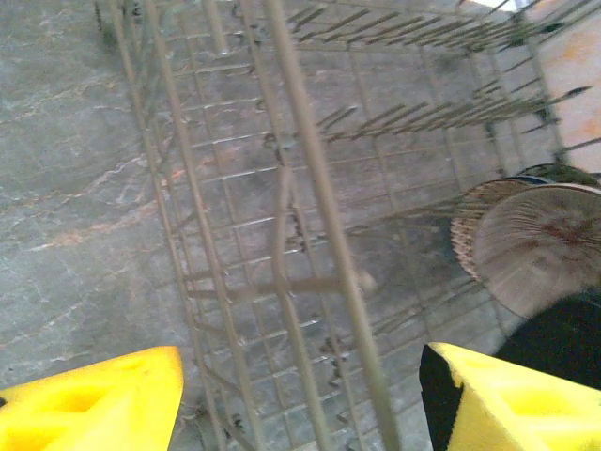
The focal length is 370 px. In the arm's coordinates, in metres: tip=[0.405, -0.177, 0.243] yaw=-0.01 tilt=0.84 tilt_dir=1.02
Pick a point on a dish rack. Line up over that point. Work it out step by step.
Dish rack: at (372, 86)
Spot straight below the gripper: (159, 332)
Error right in the picture ≈ 0.218 m
Error up in the picture ≈ 0.275 m
Picture right, in the arm's axes = (cos(yaw), sin(yaw)) = (cos(-0.01), sin(-0.01)) = (1.000, -0.010)
Picture up, in the arm's axes = (-sin(yaw), cos(yaw)) = (0.010, 1.000)
Move = error right * picture right + error up * picture up = 0.218 * (1.000, -0.010) + 0.275 * (0.010, 1.000) = (0.221, 0.273) m
Target = tip + move = (0.405, -0.177) + (0.221, 0.273) = (0.626, 0.096) m
Length of the move = sqrt(0.221^2 + 0.273^2) = 0.351 m
Lined up already (within 0.02 m)? 0.351 >= 0.02, so no
